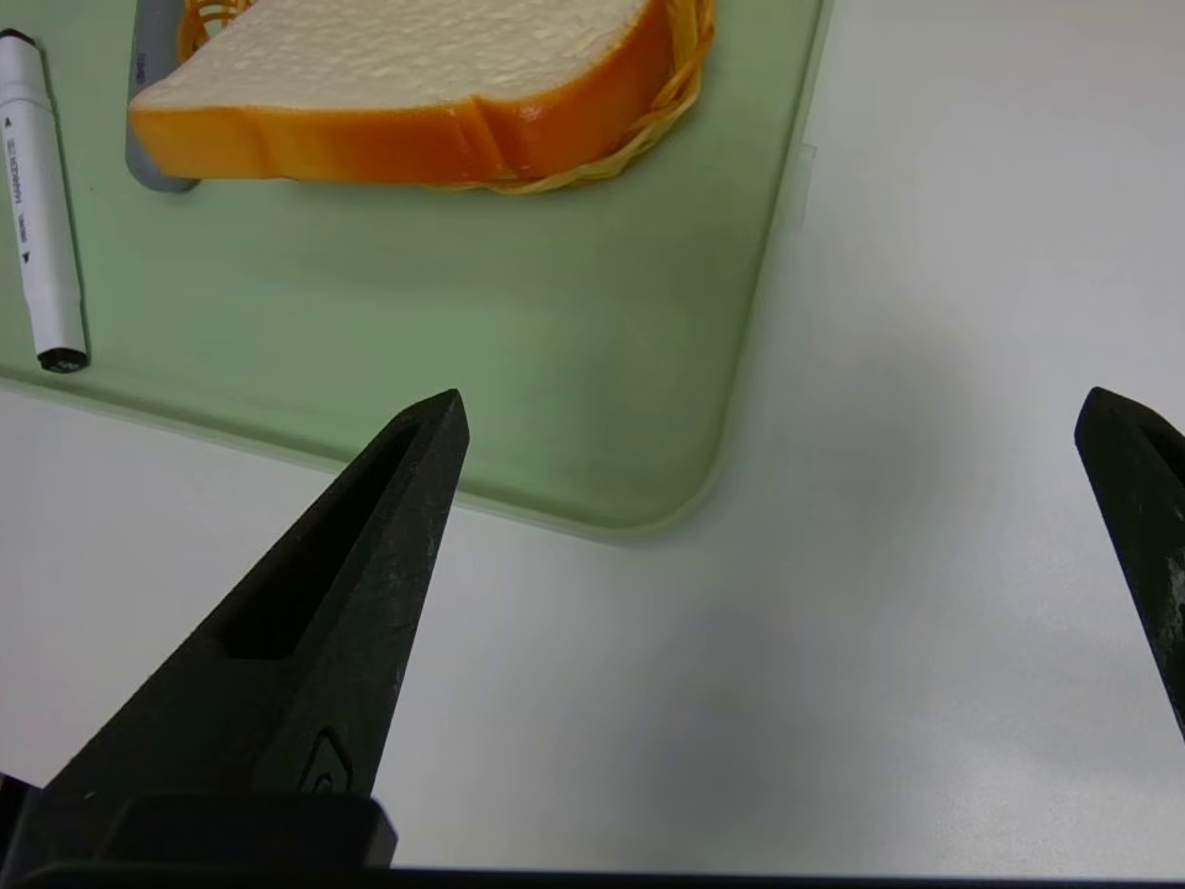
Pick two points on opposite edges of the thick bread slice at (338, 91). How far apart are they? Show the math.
True size ≈ 13.9 cm
Edges: (142, 91), (657, 91)
Size in the image = 657 − 142 = 515 px
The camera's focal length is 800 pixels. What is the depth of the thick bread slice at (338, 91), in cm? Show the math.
Distance = focal length × true size ÷ size in the image = 800 × 13.9 ÷ 515 = 21.6 cm
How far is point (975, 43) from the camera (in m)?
0.255
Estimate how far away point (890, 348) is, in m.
0.248
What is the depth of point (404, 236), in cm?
29.0
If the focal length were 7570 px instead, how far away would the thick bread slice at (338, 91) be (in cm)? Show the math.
Distance = focal length × true size ÷ size in the image = 7570 × 13.9 ÷ 515 = 204.3 cm
